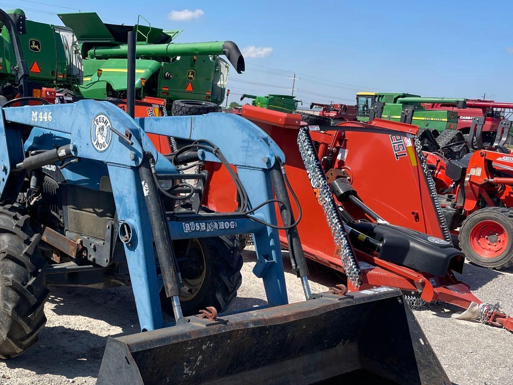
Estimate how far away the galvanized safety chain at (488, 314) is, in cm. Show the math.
Edge pixels: (479, 309), (499, 309)
Physical size ≈ 19.2 cm
Apparent size = 499 − 479 = 20 px
Focal length ≈ 630 px
Depth = focal length × physical size ÷ apparent size = 630 × 19.2 ÷ 20 = 604.8 cm
